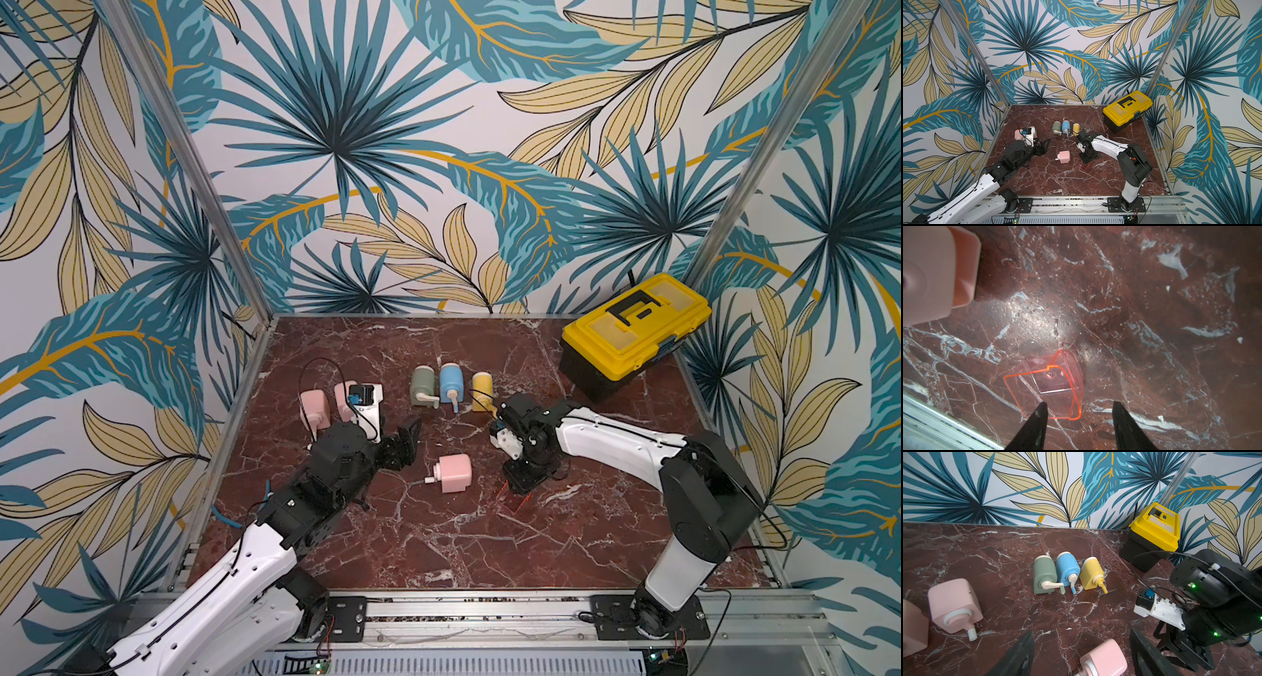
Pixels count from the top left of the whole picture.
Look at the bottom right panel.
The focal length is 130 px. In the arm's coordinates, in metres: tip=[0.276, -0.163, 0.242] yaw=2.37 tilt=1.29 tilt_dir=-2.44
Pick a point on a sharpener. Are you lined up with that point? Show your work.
Sharpener: at (1104, 659)
Spot straight below the gripper: (1045, 675)
Gap right in the picture ≈ 0.093 m
Gap up in the picture ≈ 0.016 m
Picture right, in the arm's axes = (cos(yaw), sin(yaw)) = (cos(2.37), sin(2.37)) = (-0.717, 0.697)
Picture up, in the arm's axes = (-sin(yaw), cos(yaw)) = (-0.697, -0.717)
Move = gap right × picture right + gap up × picture up = 0.093 × (-0.717, 0.697) + 0.016 × (-0.697, -0.717) = (-0.078, 0.053) m
Goal = tip + move = (0.276, -0.163) + (-0.078, 0.053) = (0.198, -0.110) m
Length of the move = √((-0.078)² + 0.053²) = 0.094 m
Lined up (within 0.02 m)? 0.094 ≥ 0.02, so no
